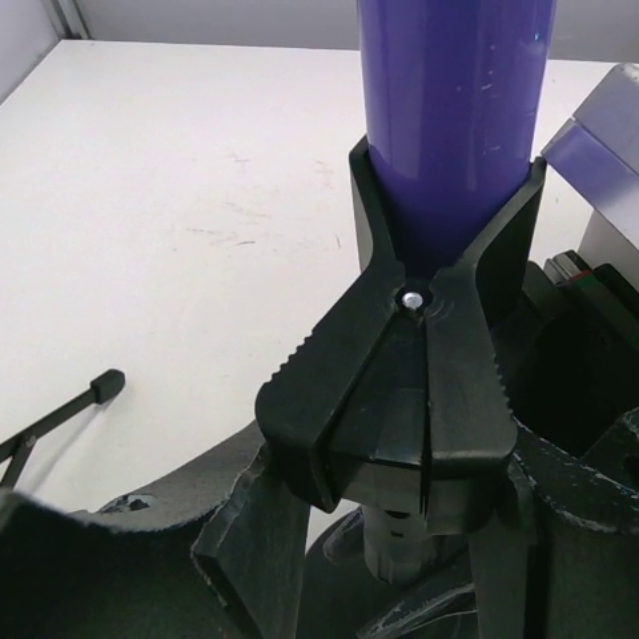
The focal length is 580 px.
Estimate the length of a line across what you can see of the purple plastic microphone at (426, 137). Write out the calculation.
Physical span ≈ 3.4 cm
Edge pixels: (368, 137), (531, 137)
Span in pixels = 531 − 368 = 163 px
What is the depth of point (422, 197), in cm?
12.2
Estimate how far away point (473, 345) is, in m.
0.10
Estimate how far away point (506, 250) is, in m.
0.13
